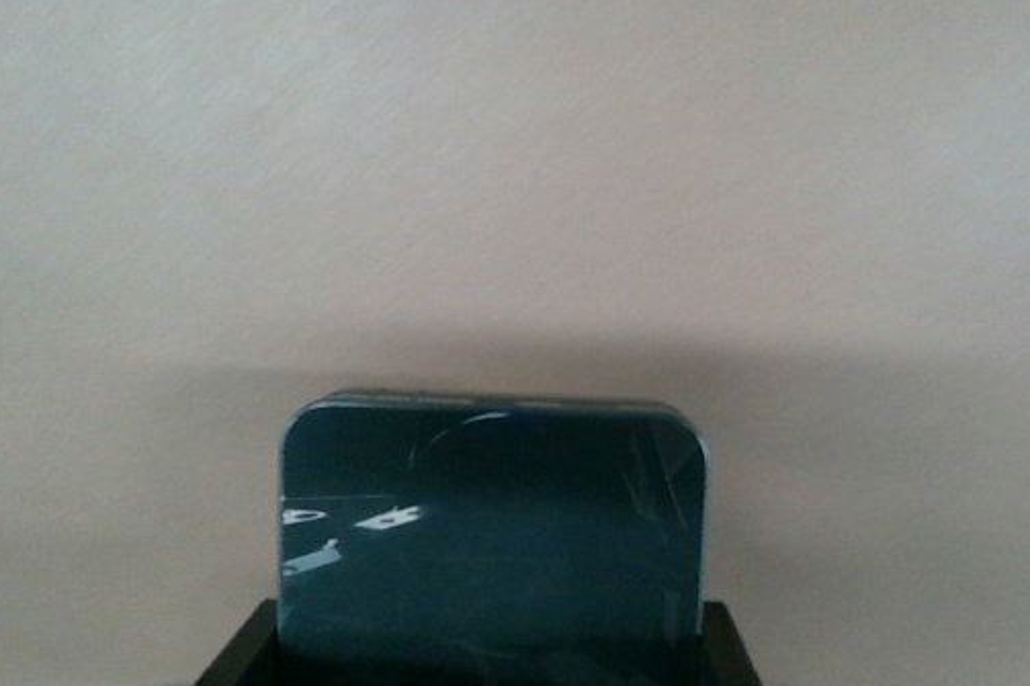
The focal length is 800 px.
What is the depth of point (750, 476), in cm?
20.8
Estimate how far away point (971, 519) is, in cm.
21.5
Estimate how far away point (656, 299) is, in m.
0.199
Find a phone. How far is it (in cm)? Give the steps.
Pixel: (490, 586)
Edge pixels: (279, 611), (698, 619)
Apparent size = sqrt((698 - 279)^2 + (619 - 611)^2) = 419 px
Physical size: about 7.2 cm
Depth = focal length * physical size / apparent size = 800 * 7.2 / 419 = 13.7 cm
